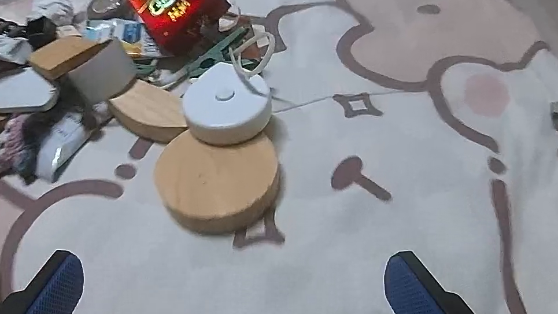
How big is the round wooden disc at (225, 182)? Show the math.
Real span: about 6.5 cm
Edges: (154, 181), (278, 184)
Apparent span = sqrt((278 - 154)^2 + (184 - 181)^2) = 124 px
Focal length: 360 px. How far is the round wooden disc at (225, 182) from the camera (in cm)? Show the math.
Depth = focal length * real span / apparent span = 360 * 6.5 / 124 = 18.9 cm
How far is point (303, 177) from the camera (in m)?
0.192
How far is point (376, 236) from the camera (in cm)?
16.4
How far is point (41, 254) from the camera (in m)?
0.175
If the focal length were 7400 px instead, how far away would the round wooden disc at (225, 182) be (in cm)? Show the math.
Depth = focal length * real span / apparent span = 7400 * 6.5 / 124 = 387.9 cm
